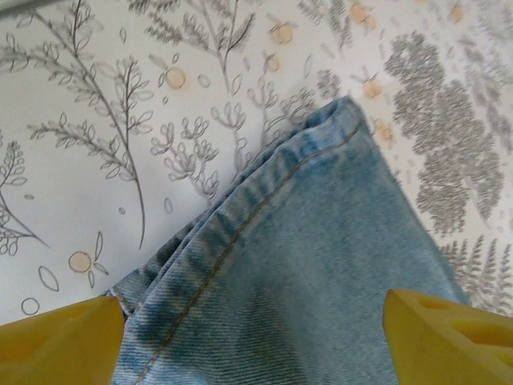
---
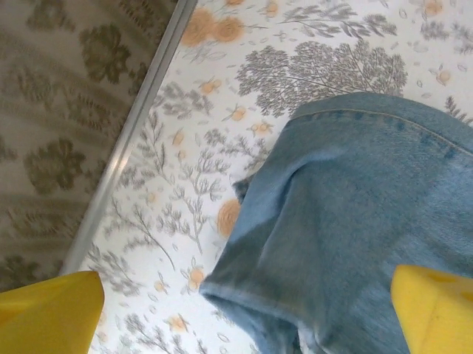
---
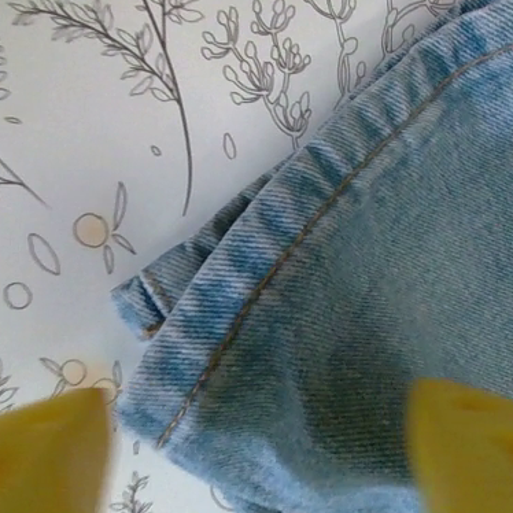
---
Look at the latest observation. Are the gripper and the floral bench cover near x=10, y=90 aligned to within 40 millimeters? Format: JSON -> {"answer": false}
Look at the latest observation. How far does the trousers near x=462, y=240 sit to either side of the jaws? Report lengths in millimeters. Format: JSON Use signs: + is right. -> {"right_mm": 58}
